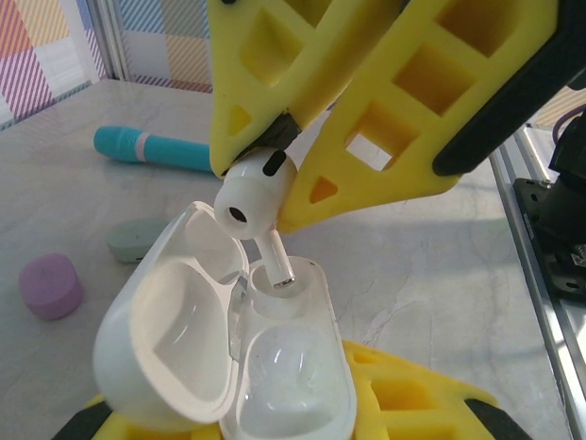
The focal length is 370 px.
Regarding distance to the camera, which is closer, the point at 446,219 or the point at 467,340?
the point at 467,340

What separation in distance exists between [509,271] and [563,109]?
420 millimetres

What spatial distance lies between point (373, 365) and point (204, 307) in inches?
1.47

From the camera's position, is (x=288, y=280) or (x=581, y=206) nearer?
(x=288, y=280)

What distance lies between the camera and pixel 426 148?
0.203 feet

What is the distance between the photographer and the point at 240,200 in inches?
2.87

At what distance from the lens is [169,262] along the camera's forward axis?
74 millimetres

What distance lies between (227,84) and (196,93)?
0.669 metres

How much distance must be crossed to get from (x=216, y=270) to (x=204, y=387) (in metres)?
0.030

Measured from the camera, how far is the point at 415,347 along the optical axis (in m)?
0.296

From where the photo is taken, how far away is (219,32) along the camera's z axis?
0.068m

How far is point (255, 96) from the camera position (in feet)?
0.227

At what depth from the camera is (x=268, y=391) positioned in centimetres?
6.8

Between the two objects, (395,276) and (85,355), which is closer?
(85,355)

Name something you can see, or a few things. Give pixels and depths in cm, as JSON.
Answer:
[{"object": "charging case", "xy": [285, 390], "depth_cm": 6.8}, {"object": "teal pen", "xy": [151, 147], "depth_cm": 46.1}, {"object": "pink puck", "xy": [50, 286], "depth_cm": 29.3}, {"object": "table", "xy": [443, 267], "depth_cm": 36.6}, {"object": "metal rail", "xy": [535, 288], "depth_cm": 35.1}, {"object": "pale green pebble", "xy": [137, 241], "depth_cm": 33.8}]

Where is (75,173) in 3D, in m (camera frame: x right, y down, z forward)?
(-0.276, -0.059, 0.463)

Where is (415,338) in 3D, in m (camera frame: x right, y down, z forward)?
(0.100, 0.097, 0.302)

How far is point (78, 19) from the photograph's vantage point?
2.221 feet
